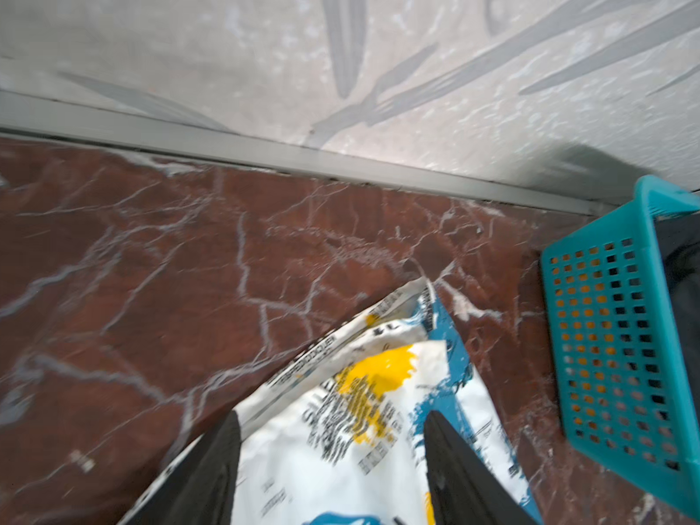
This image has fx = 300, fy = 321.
Operator: Distance the end effector must still advance to draw level with the teal lattice basket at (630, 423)?
Robot: 3.7 in.
Operator: Does the teal lattice basket appear on the left or right relative to the tool tip?
Robot: Right.
